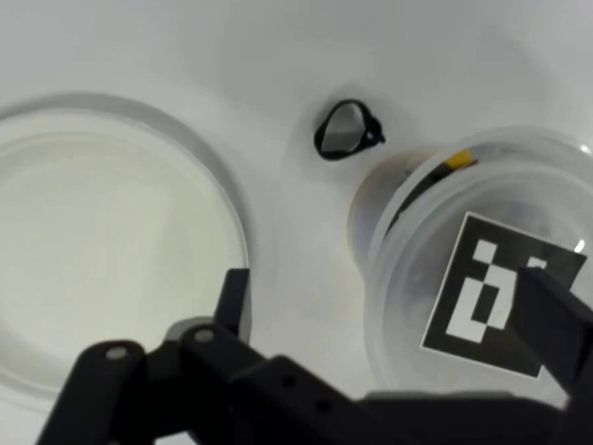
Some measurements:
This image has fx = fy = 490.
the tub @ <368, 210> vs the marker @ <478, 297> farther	The tub
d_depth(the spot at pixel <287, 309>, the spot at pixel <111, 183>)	43 mm
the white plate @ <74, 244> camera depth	229 mm
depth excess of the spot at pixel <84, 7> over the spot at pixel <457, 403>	115 mm
